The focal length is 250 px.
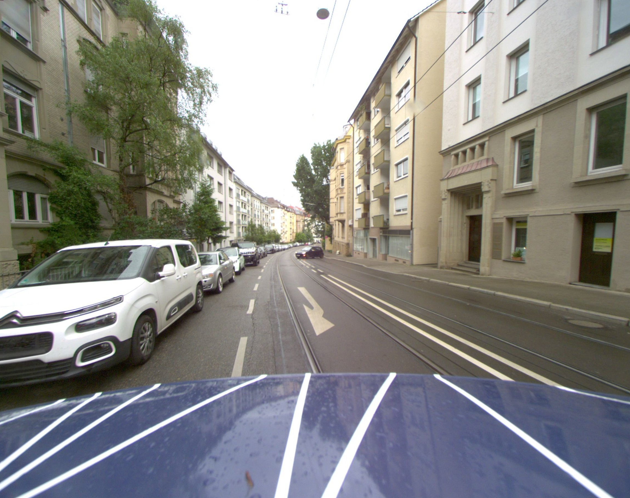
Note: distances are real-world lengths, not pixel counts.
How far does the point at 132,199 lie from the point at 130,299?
12025 millimetres

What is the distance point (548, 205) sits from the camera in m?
8.85

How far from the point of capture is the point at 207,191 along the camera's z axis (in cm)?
2718

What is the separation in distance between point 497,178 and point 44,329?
13.7m

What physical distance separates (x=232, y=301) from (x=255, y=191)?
71367 millimetres

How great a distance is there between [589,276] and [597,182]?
9.35 feet

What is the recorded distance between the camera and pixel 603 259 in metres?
7.70

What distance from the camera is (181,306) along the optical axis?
4.94 metres

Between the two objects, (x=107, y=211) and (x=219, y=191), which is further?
(x=219, y=191)

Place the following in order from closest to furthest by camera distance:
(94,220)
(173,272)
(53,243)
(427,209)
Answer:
(173,272) < (53,243) < (94,220) < (427,209)

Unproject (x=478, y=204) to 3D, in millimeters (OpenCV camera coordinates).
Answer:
(8059, -2174, 12627)

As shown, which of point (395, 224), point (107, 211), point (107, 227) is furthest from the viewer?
point (395, 224)

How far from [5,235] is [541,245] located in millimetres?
17465

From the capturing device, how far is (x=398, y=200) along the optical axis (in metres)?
19.4

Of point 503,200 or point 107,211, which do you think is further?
point 107,211

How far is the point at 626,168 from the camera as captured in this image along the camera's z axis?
6.96 metres

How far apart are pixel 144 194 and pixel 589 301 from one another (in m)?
20.5

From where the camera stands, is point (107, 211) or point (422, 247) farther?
point (422, 247)

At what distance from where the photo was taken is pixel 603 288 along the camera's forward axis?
302 inches

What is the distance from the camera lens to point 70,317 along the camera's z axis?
267 cm

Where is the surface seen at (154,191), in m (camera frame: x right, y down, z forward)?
(-10.70, -3.79, 16.43)

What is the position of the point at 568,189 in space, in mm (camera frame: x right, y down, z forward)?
(8126, -1913, 8270)

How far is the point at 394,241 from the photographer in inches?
801
